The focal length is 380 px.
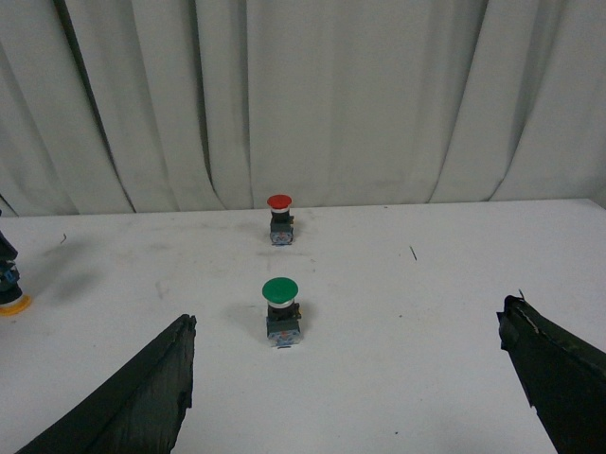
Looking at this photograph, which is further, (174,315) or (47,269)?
(47,269)

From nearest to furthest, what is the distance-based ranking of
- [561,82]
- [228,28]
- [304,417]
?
1. [304,417]
2. [228,28]
3. [561,82]

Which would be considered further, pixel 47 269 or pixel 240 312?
pixel 47 269

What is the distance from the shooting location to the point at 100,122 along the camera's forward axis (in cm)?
61.1

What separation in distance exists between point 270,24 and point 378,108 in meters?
0.203

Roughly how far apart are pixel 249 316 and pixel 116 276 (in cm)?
22.4

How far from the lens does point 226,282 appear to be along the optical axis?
0.533 metres

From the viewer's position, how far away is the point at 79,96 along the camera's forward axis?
57.4 centimetres

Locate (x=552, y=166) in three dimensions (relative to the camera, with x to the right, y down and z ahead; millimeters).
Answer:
(441, -115, 662)

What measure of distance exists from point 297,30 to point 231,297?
382 mm

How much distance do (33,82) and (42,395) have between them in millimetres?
452

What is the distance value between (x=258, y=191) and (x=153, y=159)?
187 millimetres

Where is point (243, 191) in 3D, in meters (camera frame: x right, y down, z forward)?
(-0.109, -0.073, 0.688)

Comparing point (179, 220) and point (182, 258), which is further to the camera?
point (179, 220)

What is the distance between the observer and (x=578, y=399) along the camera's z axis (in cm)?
7.6

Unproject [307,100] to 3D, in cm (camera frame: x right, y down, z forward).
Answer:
(0.5, -20.3, 58.4)

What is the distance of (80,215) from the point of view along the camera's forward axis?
0.714 meters

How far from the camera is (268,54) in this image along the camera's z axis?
1.769ft

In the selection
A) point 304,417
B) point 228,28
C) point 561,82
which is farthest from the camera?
point 561,82

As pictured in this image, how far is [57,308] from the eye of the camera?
495 millimetres

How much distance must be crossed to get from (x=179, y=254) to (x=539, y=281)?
528 mm

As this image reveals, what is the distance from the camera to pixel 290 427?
348mm

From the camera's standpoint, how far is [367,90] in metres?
0.577
